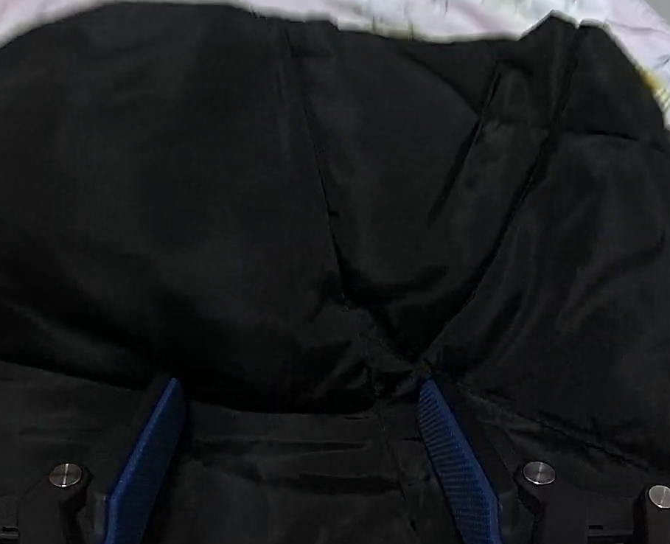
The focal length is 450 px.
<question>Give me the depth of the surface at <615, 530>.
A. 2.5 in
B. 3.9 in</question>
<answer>A</answer>
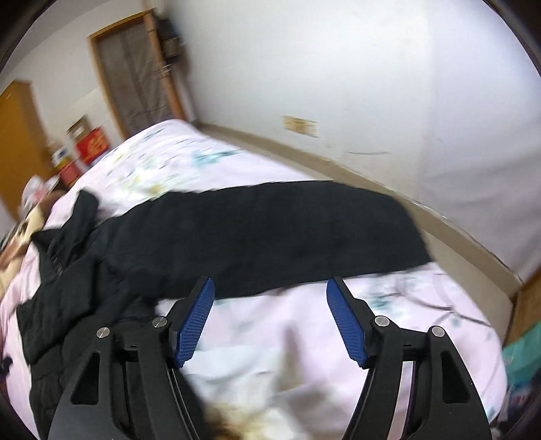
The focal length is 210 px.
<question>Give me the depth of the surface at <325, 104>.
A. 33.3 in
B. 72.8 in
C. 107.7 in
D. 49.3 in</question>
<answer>A</answer>
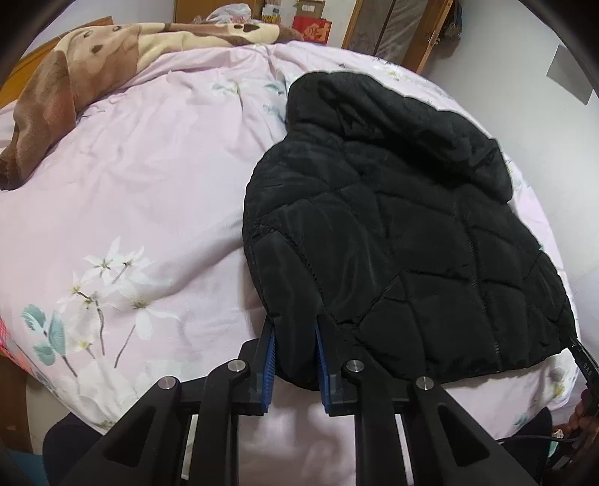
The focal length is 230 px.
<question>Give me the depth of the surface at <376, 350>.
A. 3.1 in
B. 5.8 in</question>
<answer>B</answer>
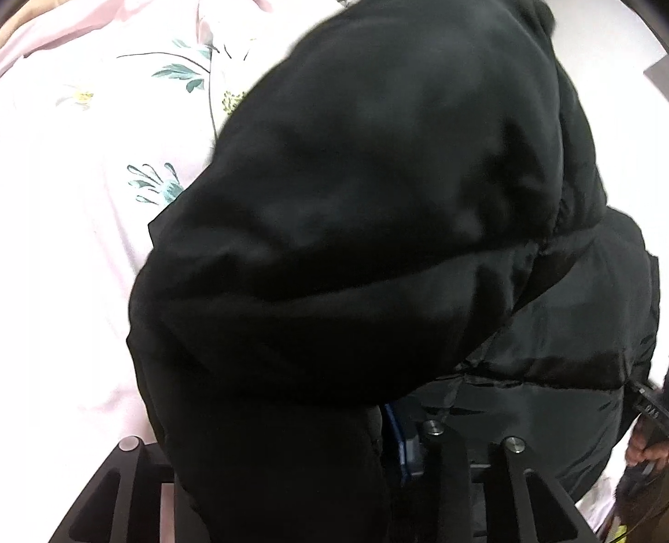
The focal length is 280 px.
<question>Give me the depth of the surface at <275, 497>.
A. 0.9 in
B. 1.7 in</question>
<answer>B</answer>
